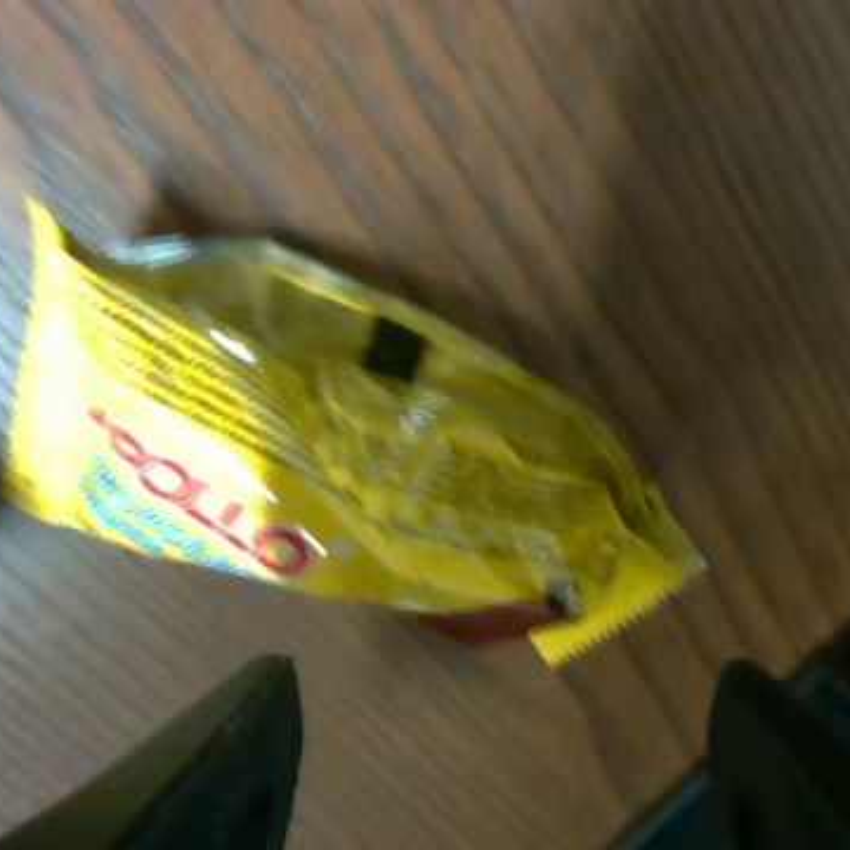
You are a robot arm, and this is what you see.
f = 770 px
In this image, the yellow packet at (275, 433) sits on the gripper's left.
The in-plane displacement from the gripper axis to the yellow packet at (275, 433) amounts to 2.9 centimeters left and 2.7 centimeters up.
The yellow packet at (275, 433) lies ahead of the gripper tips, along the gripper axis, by 2.0 centimeters.
